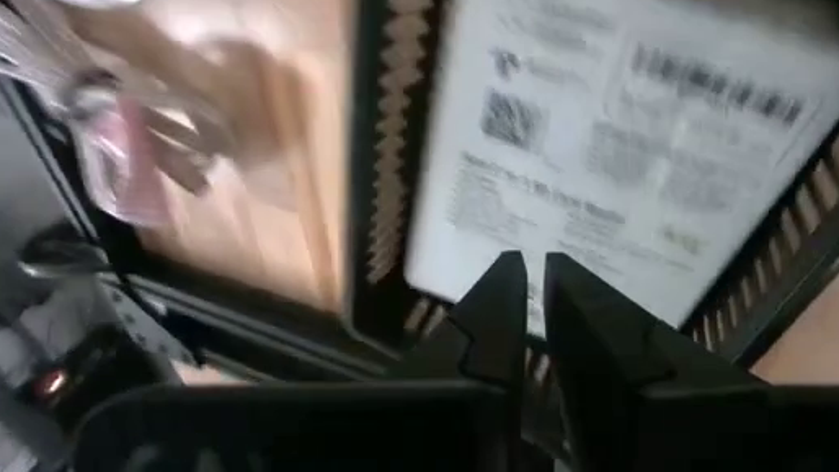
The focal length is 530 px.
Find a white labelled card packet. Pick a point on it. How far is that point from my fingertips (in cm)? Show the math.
Where the fingertips would meet: pixel (534, 275), depth ≈ 11.0 cm
White labelled card packet: pixel (650, 79), depth ≈ 10.9 cm
Forward = object depth - fingertip depth = 10.9 - 11.0 = -0.1 cm
Right of the fingertips ≈ 2.4 cm
Down from the fingertips ≈ -4.0 cm
Straight-line distance = √(forward² + right² + down²) = √((-0.1)² + 2.4² + (-4.0)²) = 4.7 cm
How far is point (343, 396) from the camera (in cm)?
3.4
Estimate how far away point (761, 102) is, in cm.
10.2
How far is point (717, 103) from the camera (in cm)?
10.6
